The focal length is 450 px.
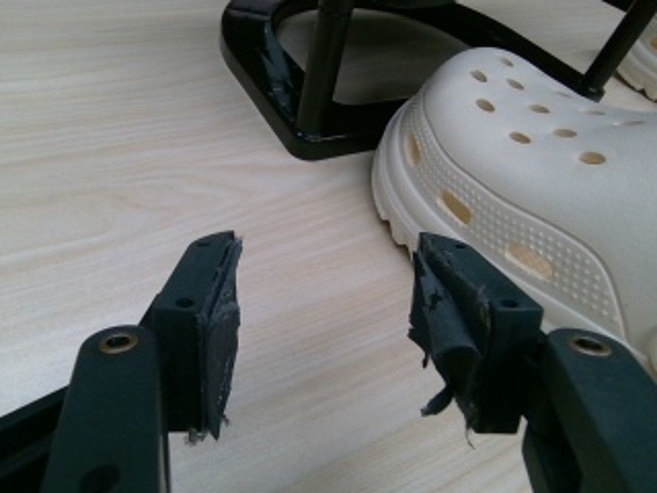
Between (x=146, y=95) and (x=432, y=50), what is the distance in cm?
24.3

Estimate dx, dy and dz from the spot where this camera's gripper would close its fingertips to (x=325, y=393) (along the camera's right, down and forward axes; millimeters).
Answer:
(-1, 46, 49)

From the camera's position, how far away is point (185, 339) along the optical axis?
0.072m

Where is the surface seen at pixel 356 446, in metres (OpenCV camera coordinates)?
(0.009, 0.068, 0.153)

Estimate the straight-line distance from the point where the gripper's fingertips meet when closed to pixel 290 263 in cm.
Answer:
8.7

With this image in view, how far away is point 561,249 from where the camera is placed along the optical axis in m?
0.162

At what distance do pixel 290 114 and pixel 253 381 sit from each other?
0.509 ft

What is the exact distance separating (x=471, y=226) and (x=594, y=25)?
46.3 cm

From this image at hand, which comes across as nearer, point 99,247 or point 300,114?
point 99,247

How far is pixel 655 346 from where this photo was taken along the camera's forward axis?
144 millimetres

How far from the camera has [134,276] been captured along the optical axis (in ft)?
0.581

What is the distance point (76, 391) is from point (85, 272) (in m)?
0.132

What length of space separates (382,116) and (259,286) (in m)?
0.142

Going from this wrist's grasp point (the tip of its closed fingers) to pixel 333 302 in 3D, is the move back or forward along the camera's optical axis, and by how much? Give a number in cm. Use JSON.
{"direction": "forward", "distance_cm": 7.6}

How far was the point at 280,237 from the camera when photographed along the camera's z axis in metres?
0.208

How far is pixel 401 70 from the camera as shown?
0.348 m

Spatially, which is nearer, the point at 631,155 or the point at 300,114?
the point at 631,155

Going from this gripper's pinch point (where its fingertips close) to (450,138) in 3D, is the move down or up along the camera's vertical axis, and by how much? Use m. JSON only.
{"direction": "up", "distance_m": 0.053}

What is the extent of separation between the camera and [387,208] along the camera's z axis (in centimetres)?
21.5

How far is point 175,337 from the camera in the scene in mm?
72

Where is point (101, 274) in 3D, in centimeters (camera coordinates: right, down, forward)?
(-9.3, 1.1, 17.4)

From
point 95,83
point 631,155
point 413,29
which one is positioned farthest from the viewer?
point 413,29

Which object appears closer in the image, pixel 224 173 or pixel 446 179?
pixel 446 179

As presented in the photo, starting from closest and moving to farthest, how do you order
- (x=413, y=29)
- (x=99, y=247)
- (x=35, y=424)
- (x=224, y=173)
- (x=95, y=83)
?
(x=35, y=424), (x=99, y=247), (x=224, y=173), (x=95, y=83), (x=413, y=29)

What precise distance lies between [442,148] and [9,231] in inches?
7.38

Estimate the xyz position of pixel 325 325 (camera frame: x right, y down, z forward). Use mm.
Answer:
(-2, 32, 182)

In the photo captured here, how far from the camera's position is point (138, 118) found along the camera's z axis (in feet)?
0.803
